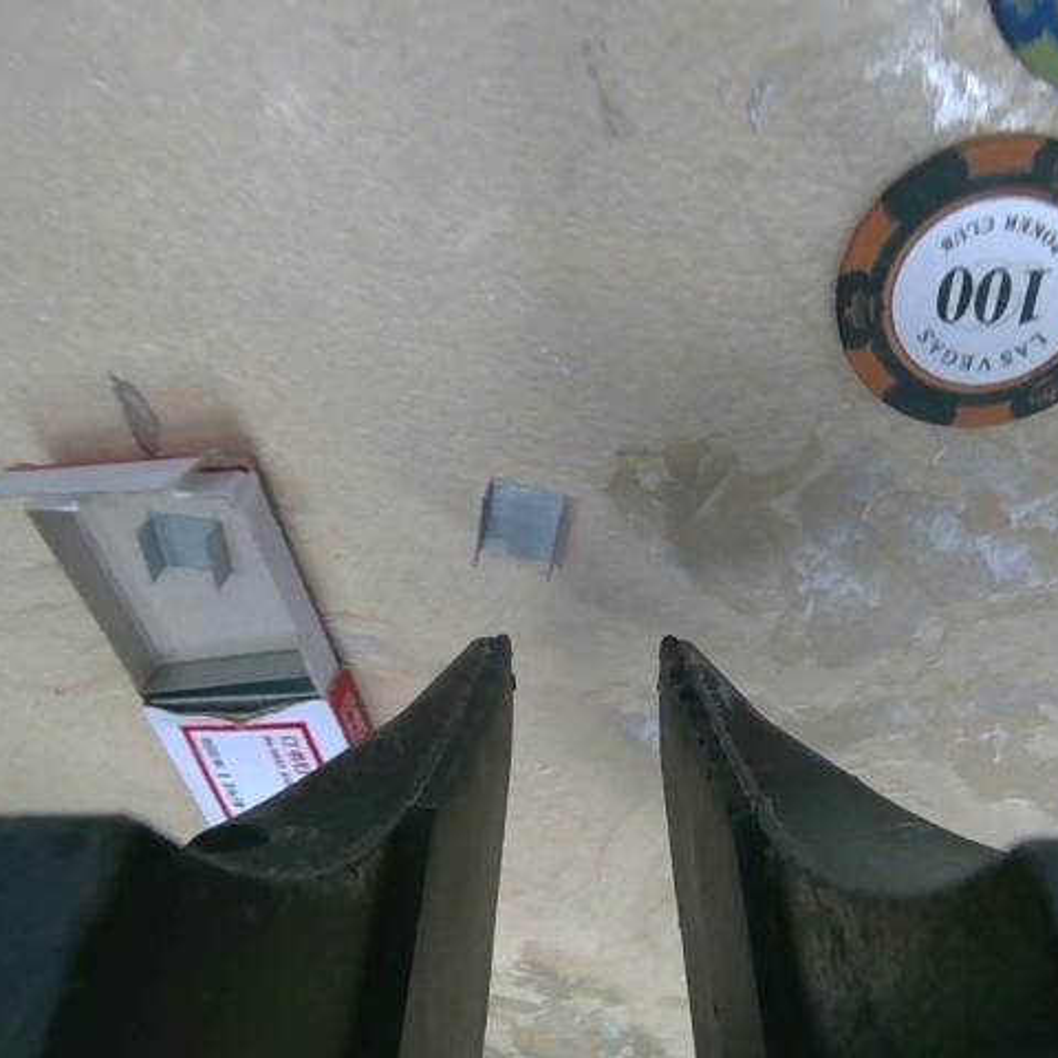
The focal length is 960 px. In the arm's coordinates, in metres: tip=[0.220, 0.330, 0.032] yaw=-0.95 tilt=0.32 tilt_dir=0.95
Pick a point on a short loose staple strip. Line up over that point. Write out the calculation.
Short loose staple strip: at (521, 525)
Spot straight below the gripper: (594, 620)
Gap right in the image ≈ -0.012 m
Gap up in the image ≈ 0.020 m
Image right, in the arm's axes = (cos(yaw), sin(yaw)) = (cos(-0.95), sin(-0.95)) = (0.582, -0.813)
Image up, in the arm's axes = (-sin(yaw), cos(yaw)) = (0.813, 0.582)
Move = gap right × image right + gap up × image up = -0.012 × (0.582, -0.813) + 0.020 × (0.813, 0.582) = (0.009, 0.021) m
New position = tip + move = (0.220, 0.330) + (0.009, 0.021) = (0.229, 0.351) m
Distance to move = √(0.009² + 0.021²) = 0.023 m
Lined up before the move (within 0.02 m)? 0.023 ≥ 0.02, so no
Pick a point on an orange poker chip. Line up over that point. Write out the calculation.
Orange poker chip: at (992, 278)
Spot straight below the gripper: (594, 620)
Gap right in the image ≈ 0.053 m
Gap up in the image ≈ 0.064 m
Image right, in the arm's axes = (cos(yaw), sin(yaw)) = (cos(-0.95), sin(-0.95)) = (0.582, -0.813)
Image up, in the arm's axes = (-sin(yaw), cos(yaw)) = (0.813, 0.582)
Move = gap right × image right + gap up × image up = 0.053 × (0.582, -0.813) + 0.064 × (0.813, 0.582) = (0.083, -0.006) m
New position = tip + move = (0.220, 0.330) + (0.083, -0.006) = (0.303, 0.324) m
Distance to move = √(0.083² + (-0.006)²) = 0.083 m
Lined up before the move (within 0.02 m)? 0.083 ≥ 0.02, so no
